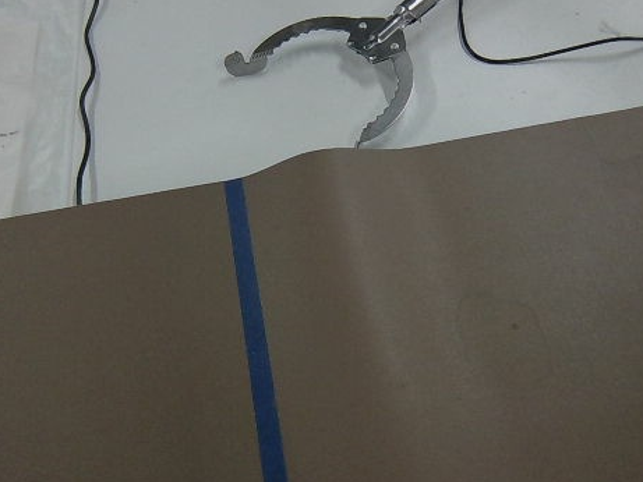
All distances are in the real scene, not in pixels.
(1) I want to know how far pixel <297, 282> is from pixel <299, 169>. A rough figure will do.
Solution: ~7 centimetres
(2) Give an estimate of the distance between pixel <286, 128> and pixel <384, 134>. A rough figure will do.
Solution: It comes to 8 centimetres.
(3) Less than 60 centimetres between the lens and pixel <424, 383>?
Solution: yes
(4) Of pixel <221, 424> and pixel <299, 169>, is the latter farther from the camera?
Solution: yes
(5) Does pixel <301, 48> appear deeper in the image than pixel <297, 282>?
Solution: yes
